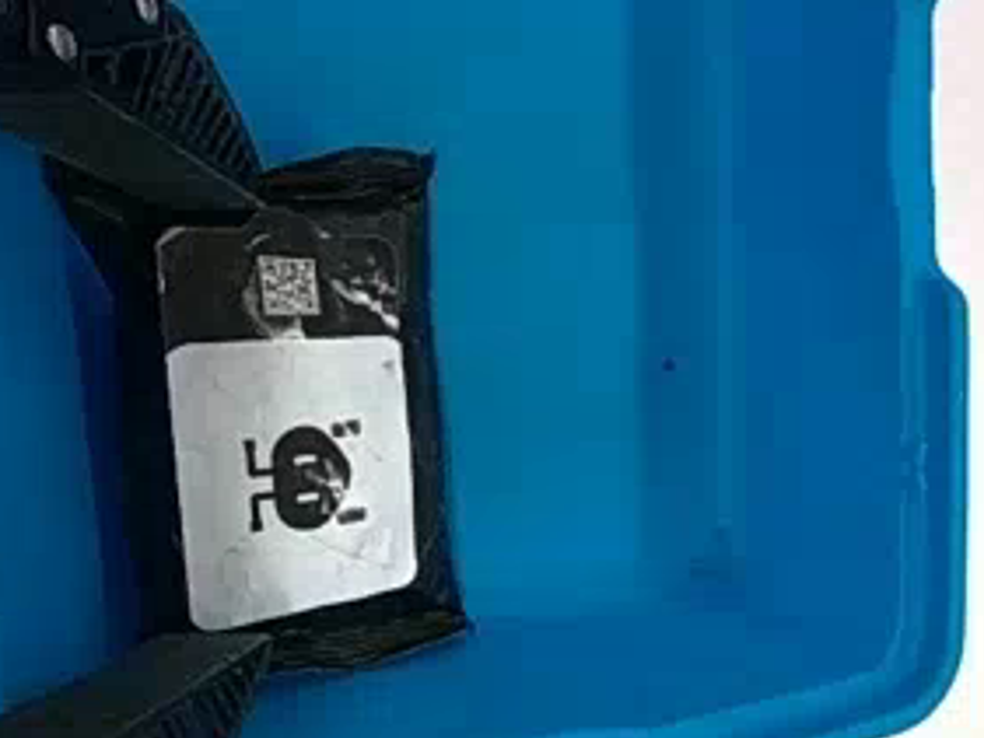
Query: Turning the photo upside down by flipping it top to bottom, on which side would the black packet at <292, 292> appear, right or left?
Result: left
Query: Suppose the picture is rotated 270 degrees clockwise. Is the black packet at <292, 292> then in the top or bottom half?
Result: bottom
